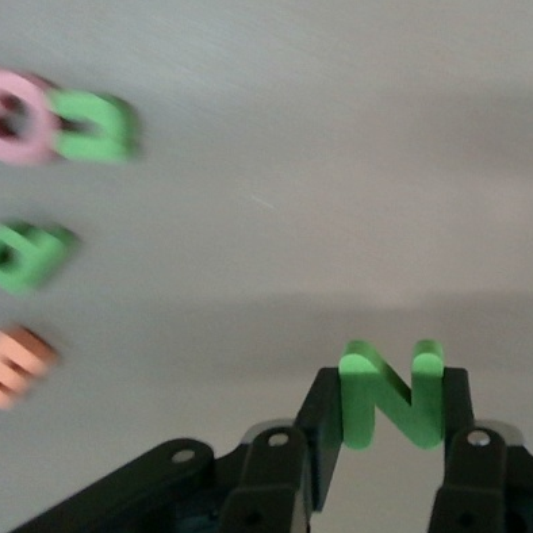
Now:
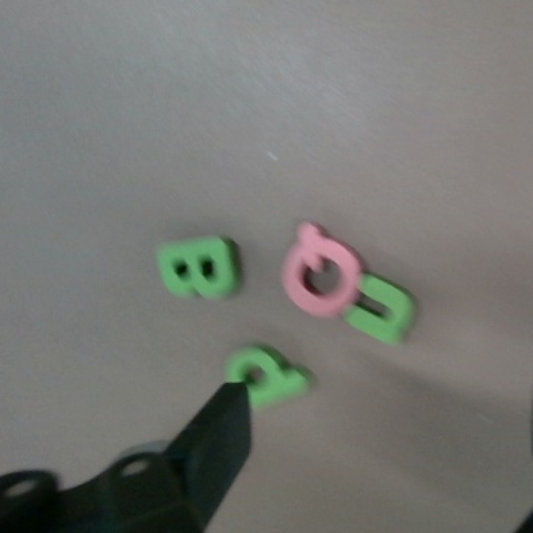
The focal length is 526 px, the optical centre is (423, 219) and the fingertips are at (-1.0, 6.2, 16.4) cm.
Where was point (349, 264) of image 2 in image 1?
[28, 90]
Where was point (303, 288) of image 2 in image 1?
out of view
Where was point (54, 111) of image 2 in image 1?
out of view
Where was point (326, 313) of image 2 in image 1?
[31, 153]
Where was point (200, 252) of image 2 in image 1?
out of view
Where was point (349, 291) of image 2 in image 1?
[44, 119]
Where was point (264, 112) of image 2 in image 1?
out of view
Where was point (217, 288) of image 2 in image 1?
out of view
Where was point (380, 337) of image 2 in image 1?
[104, 158]
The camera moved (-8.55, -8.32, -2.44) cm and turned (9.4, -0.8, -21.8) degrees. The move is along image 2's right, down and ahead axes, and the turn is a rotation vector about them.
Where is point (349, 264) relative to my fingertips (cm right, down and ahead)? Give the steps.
In image 1: (28, 90)
Lens distortion: small
With the camera's turn undone = (28, 90) rotated by (-9.4, 0.8, 21.8) degrees = (113, 50)
Disparity in x = 113 - 349 = -236 px
Pixels from centre = 113 - 423 = -310 px
Depth = (focal length * move right - pixels from centre * move ahead) / disparity = (526 * (-8.55) - (-310) * (-2.44)) / (-236) = (-4497.3 - 756.4) / (-236) = -5253.7 / (-236) = 22.3 cm
Right of the camera = (x - centre x) * depth / focal length = (349 - 423) * 22.3 / 526 = -3.1 cm
Down from the camera = (y - centre y) * depth / focal length = (264 - 219) * 22.3 / 526 = 1.9 cm
From the fingertips = (right, down, depth) - fingertips = (-3.1, 1.9, 22.3) - (-1.0, 6.2, 16.4) = (-2.1, -4.3, 5.9) cm
Would closing now pinch that exact spot? no
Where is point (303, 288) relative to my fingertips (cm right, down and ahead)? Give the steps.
In image 1: out of view, so can't triangulate
Estimated depth ≈ 22.1 cm
Right of the camera = (x - centre x) * depth / focal length = (303 - 423) * 22.1 / 526 = -5.0 cm
Down from the camera = (y - centre y) * depth / focal length = (288 - 219) * 22.1 / 526 = 2.9 cm
From the fingertips = (right, down, depth) - fingertips = (-5.0, 2.9, 22.1) - (-1.0, 6.2, 16.4) = (-4.0, -3.3, 5.7) cm
Would closing now pinch that exact spot? no
